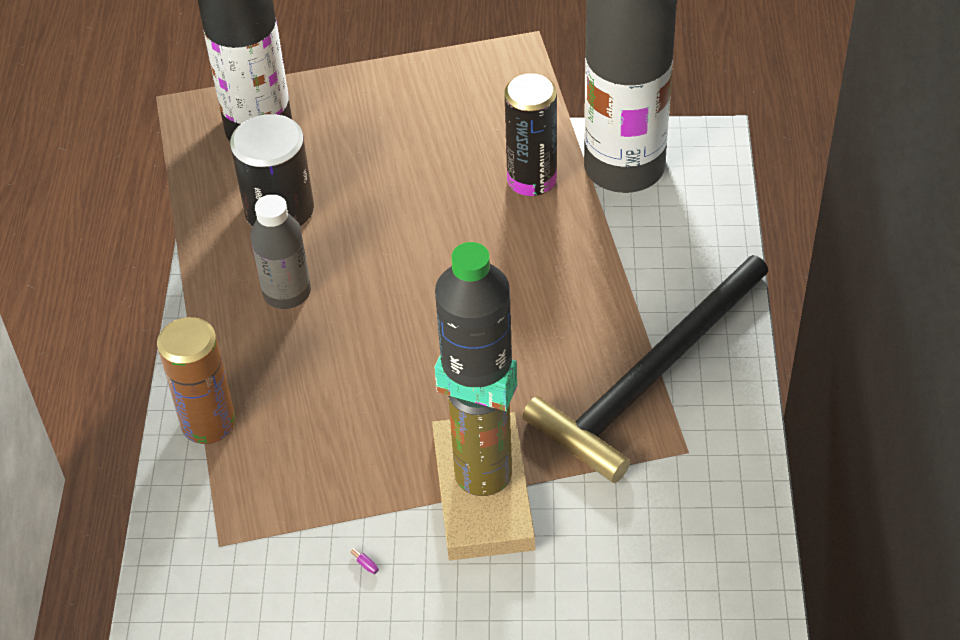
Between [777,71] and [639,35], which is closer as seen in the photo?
[639,35]

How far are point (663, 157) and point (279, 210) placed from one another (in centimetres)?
42.6

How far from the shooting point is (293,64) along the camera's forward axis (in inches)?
120.19

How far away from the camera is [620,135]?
5.835ft

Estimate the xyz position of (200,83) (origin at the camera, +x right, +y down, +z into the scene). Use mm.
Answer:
(-488, -413, 3030)

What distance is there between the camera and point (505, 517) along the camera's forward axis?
156.5cm

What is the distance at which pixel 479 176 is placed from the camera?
1.866 meters

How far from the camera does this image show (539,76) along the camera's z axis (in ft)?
5.796

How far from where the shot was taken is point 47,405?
2598 mm

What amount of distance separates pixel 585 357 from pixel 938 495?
0.396 m

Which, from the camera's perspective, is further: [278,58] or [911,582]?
[278,58]

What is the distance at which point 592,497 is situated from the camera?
160.4 centimetres

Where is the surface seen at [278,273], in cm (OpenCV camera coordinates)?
(-19.9, -4.6, 171.6)

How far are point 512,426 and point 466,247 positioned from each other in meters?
0.308

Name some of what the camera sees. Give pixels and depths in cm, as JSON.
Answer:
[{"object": "can", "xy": [480, 446], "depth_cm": 151.4}]

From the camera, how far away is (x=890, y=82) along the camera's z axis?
1.625 m

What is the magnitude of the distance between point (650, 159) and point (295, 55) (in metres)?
1.383

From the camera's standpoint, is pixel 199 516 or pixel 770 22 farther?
pixel 770 22
